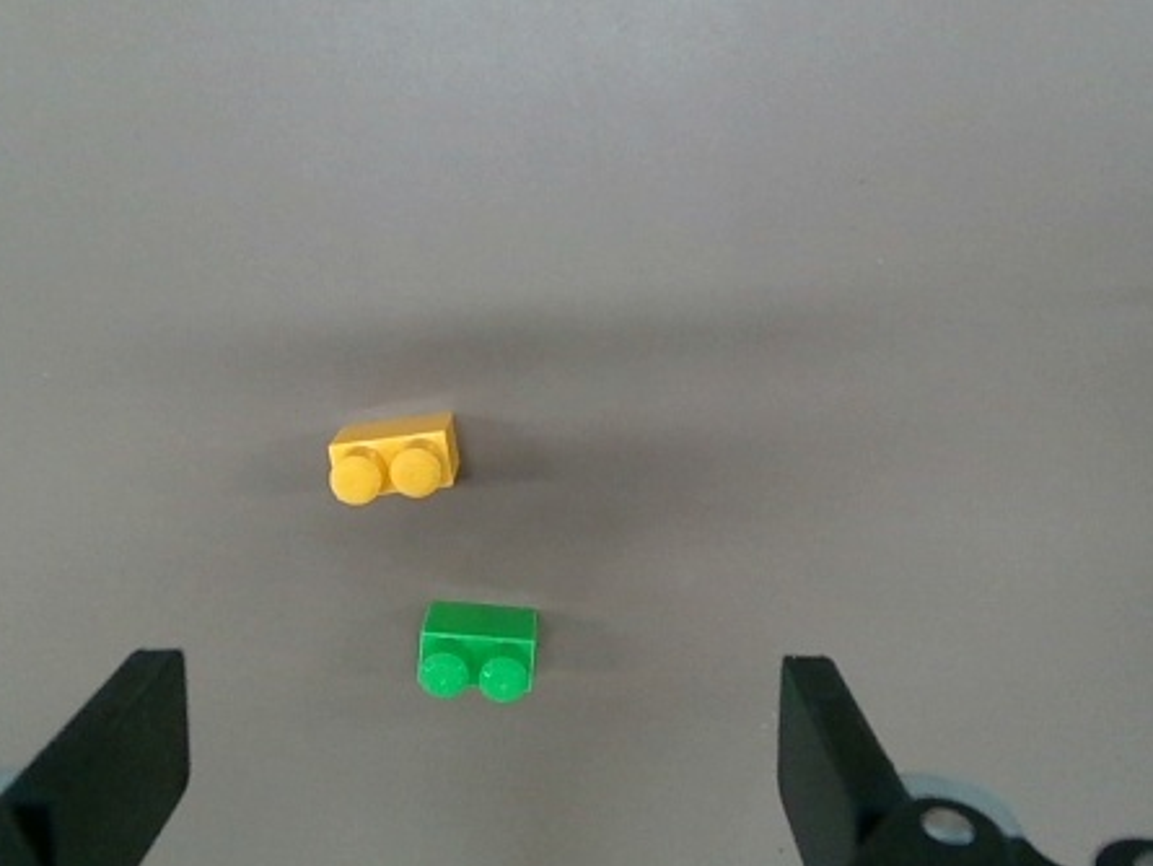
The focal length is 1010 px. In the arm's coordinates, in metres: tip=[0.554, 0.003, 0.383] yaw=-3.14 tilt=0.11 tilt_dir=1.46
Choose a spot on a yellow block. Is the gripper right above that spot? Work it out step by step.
Yellow block: pixel (384, 455)
Spot straight below the gripper: (542, 269)
Error right in the image: about -0.083 m
Error up in the image: about -0.091 m
Image right, in the arm's axes = (cos(yaw), sin(yaw)) = (cos(-3.14), sin(-3.14)) = (-1.000, -0.002)
Image up, in the arm's axes = (-sin(yaw), cos(yaw)) = (0.002, -1.000)
Move = error right * image right + error up * image up = -0.083 * (-1.000, -0.002) + (-0.091) * (0.002, -1.000) = (0.083, 0.091) m
Goal = tip + move = (0.554, 0.003) + (0.083, 0.091) = (0.637, 0.094) m
Distance to move = sqrt(0.083^2 + 0.091^2) = 0.123 m
Lined up (within 0.02 m)? 0.123 >= 0.02, so no
